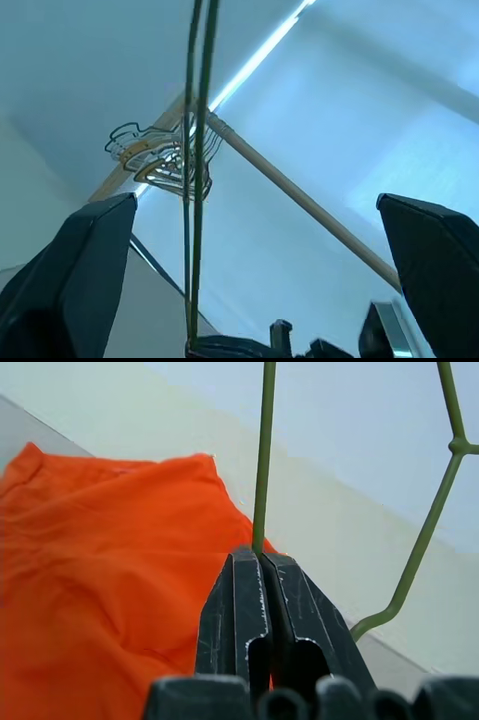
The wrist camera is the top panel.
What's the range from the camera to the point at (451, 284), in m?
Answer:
Roughly 0.074 m.
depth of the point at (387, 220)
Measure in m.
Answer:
Its depth is about 0.105 m.
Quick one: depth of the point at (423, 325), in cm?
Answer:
I'd say 8.5 cm.
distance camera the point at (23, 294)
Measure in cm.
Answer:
I'd estimate 6.0 cm.
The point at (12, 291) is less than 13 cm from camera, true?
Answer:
Yes
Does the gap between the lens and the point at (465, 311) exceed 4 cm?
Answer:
Yes
